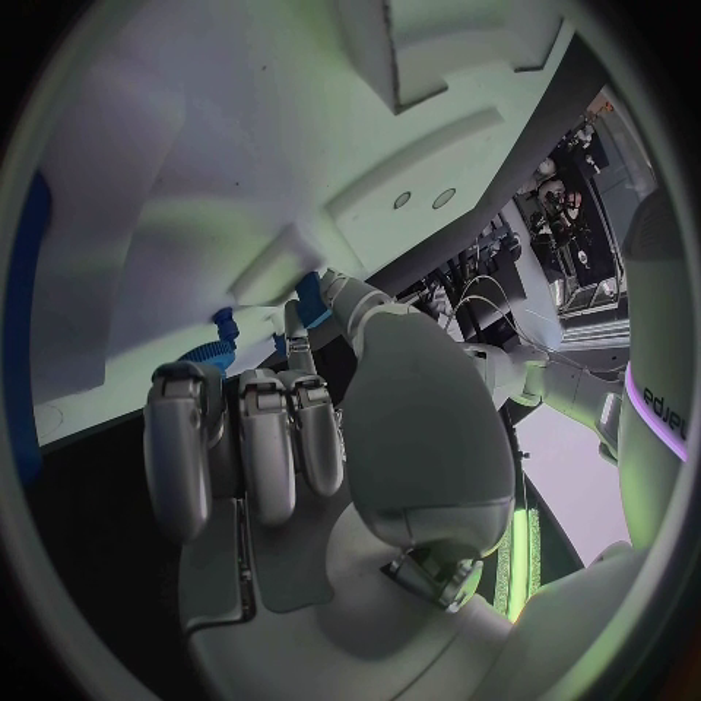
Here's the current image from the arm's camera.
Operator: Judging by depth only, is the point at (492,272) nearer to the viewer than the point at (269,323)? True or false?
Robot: False.
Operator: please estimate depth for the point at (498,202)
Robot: Approximately 9.3 inches.
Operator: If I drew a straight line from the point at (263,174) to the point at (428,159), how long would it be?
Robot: Approximately 3.1 inches.
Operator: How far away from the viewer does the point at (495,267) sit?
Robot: Approximately 43.4 inches.
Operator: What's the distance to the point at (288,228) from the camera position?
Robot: Approximately 3.4 inches.
